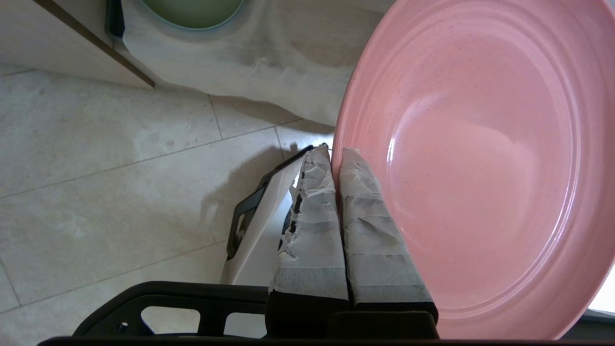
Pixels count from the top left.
does the camera sit more than 41 cm from the pale tiled floor at <120, 168>
yes

In this image, which is closer: the small round matte pink plate at <480, 159> or the spot at pixel <310, 82>?
the small round matte pink plate at <480, 159>

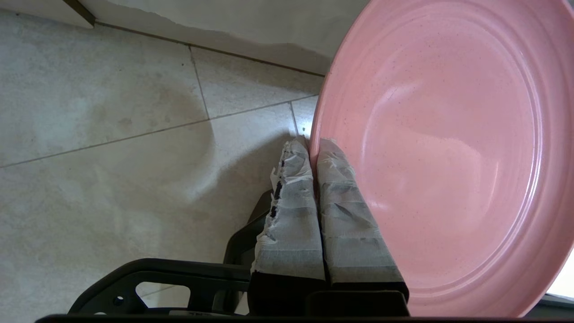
does the camera sit more than 40 cm from the spot at pixel <189, 141>
yes

In this image, which is closer: the plate at <448, 152> or the pale tiled floor at <112, 134>?
the plate

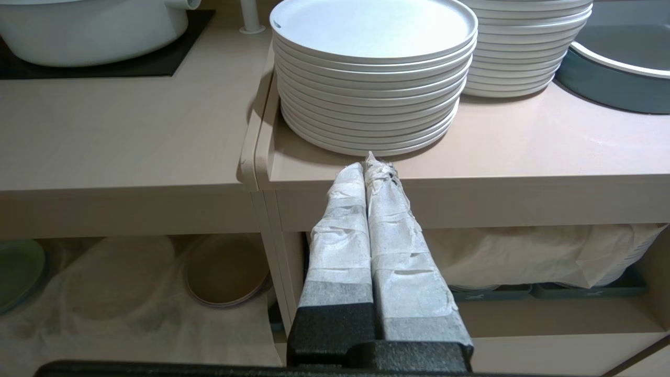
does the camera sit more than 200 cm from the grey-brown plate at <225, 269>
no

In this image, which is closer: the green plate at <19, 272> or the spot at pixel <516, 30>?
the spot at pixel <516, 30>

